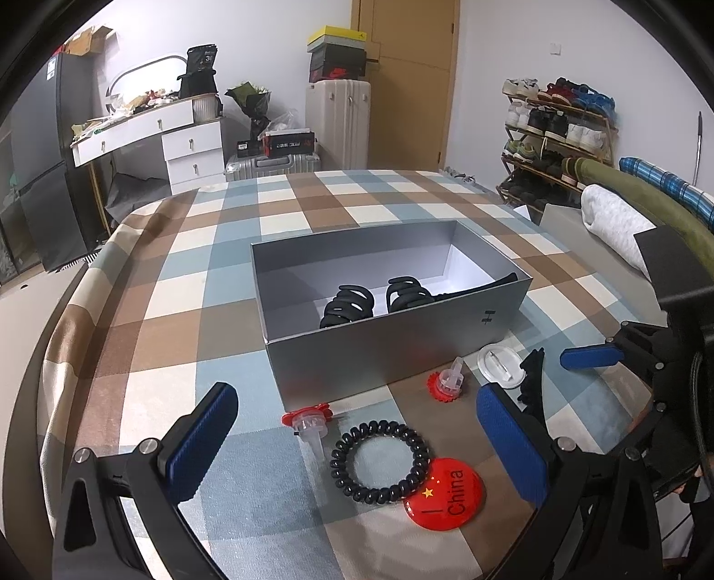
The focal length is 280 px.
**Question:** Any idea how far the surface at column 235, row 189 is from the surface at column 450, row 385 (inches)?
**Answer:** 20.7

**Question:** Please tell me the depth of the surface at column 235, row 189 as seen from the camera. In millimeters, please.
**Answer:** 501

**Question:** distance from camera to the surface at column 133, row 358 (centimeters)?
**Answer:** 17.0

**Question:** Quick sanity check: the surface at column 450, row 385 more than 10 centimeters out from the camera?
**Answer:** yes

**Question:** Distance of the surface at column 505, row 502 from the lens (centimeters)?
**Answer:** 10.8

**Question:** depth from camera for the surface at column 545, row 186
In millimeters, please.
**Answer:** 1312

